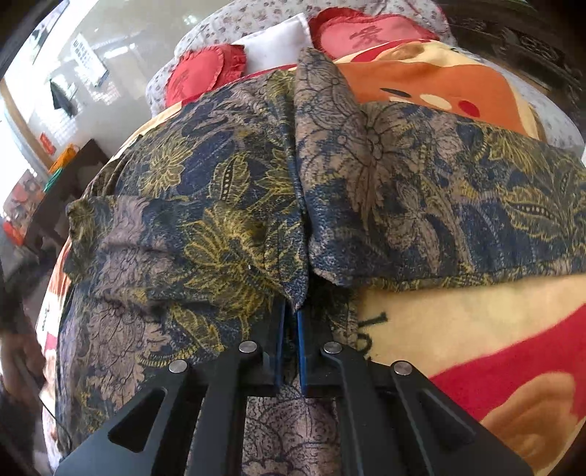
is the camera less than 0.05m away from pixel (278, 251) No.
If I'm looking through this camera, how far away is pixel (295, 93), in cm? 12.6cm.
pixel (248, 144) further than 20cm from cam No.
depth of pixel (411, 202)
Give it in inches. 4.8in.
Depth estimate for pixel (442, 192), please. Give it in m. 0.117m.
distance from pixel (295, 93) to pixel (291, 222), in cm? 9.0cm.
